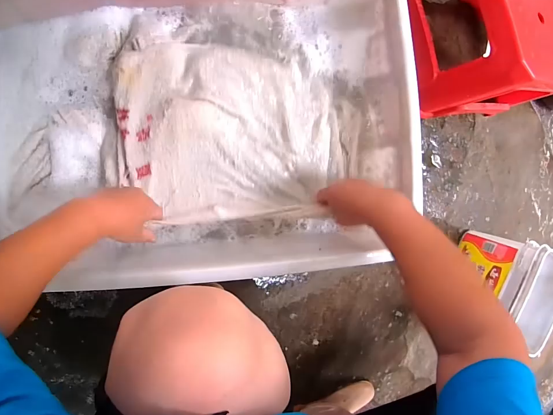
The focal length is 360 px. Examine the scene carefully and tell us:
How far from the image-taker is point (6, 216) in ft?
1.523

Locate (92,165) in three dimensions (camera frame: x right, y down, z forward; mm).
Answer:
(-288, -67, 504)

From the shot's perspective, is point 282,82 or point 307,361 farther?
point 307,361

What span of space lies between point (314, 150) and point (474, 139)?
0.455m

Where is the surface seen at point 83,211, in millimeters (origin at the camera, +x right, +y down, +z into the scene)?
(-214, 4, 354)

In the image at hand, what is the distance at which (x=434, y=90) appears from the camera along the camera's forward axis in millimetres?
618

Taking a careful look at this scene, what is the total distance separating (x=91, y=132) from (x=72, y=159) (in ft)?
0.171

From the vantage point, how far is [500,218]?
0.796m

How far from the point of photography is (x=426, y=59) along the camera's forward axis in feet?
1.943

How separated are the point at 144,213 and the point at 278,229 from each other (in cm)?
22.9

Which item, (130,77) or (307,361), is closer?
(130,77)

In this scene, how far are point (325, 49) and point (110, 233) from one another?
0.442 meters

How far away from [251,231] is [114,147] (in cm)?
25.4

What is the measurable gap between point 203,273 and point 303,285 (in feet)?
0.878

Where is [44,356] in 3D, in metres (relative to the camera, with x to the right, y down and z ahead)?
(-0.458, 0.303, 0.557)

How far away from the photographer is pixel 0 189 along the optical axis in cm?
46.0

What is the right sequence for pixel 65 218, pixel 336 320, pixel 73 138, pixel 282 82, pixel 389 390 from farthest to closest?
pixel 389 390
pixel 336 320
pixel 282 82
pixel 73 138
pixel 65 218

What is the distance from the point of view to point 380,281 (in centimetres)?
70.5

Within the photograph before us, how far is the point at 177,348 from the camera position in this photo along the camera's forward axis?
0.246m

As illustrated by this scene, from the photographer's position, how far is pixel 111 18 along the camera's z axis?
0.469 metres

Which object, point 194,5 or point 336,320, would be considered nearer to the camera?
point 194,5

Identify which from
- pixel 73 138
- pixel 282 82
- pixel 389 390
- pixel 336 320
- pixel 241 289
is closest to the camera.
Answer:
pixel 73 138

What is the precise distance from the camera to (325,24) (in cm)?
55.8
